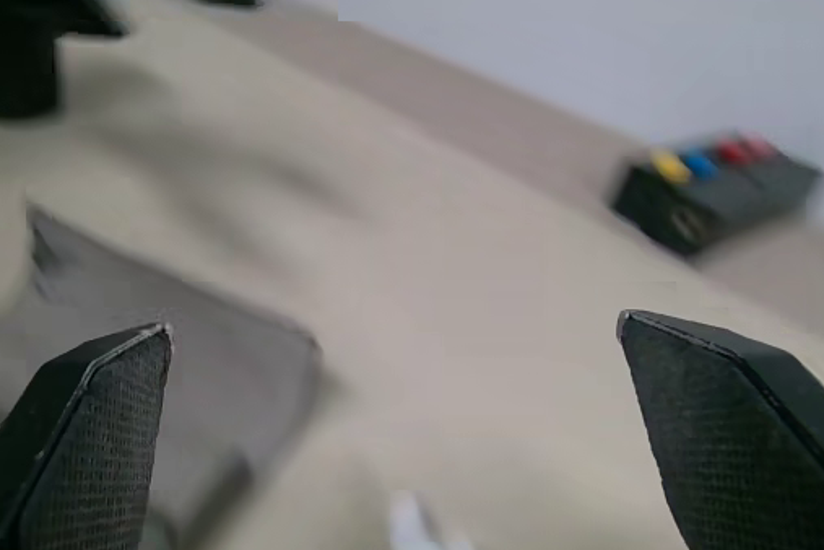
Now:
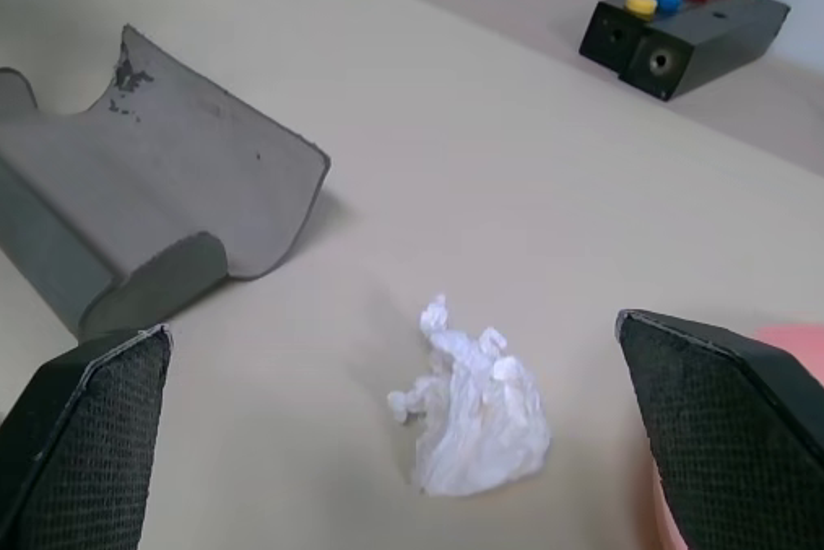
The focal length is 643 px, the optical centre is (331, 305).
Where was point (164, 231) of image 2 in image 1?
hidden
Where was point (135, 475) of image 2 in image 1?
on the gripper
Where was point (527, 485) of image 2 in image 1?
out of view
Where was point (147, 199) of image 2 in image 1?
hidden
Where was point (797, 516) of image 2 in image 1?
on the gripper
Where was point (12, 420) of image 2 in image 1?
on the gripper
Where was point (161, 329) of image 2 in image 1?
on the gripper
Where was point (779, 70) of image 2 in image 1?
out of view
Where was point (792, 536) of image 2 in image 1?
on the gripper
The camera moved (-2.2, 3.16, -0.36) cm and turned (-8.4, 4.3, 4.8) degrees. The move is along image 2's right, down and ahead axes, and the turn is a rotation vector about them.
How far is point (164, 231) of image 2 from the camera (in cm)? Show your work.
Same point in image 1: hidden, so can't triangulate
Depth ≈ 26.5 cm
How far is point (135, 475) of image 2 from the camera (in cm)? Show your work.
Same point in image 1: it moves with the camera, so can't triangulate
Depth ≈ 8.4 cm
